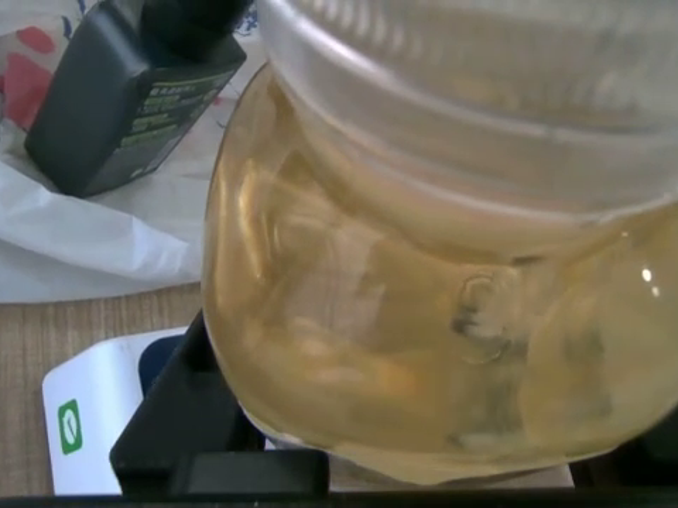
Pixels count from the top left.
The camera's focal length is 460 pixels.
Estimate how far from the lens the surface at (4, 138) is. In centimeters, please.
22.4 centimeters.
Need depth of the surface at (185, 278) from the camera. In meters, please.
0.244 meters.
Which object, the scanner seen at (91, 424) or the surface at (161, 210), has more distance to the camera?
The surface at (161, 210).
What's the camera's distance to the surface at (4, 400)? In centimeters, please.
19.0 centimeters.
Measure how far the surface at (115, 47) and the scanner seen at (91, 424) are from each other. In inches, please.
5.5 inches.
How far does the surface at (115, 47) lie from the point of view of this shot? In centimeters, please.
17.8 centimeters.
